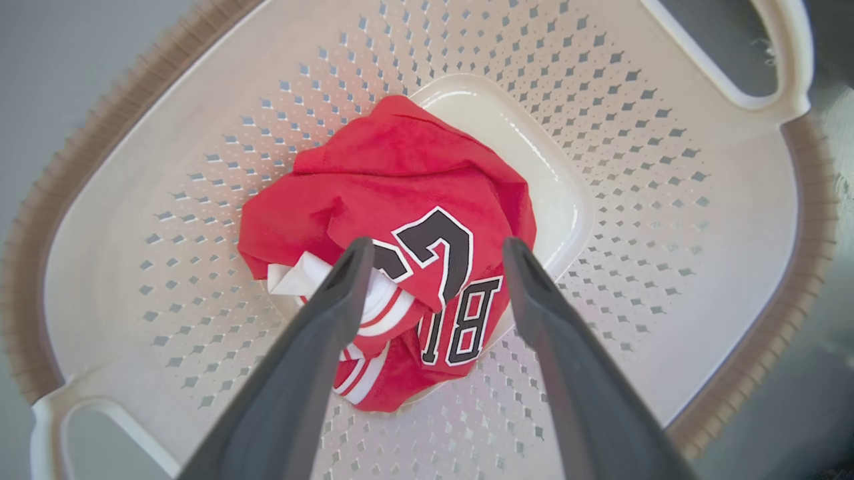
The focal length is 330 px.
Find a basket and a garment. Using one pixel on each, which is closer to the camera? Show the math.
Basket: pixel (143, 322), depth ≈ 14.7 cm
Garment: pixel (404, 184), depth ≈ 19.6 cm
Compare the depths: 14.7 < 19.6
Closer to the camera: basket
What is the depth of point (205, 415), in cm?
15.1
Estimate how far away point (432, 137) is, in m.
0.206
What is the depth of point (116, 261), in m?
0.135
